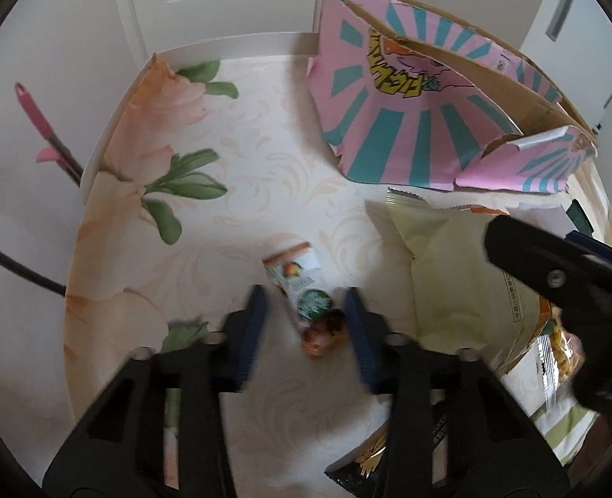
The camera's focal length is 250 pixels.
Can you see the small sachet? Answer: Yes.
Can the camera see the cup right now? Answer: No.
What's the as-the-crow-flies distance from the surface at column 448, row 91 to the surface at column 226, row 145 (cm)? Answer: ~15.1 centimeters.
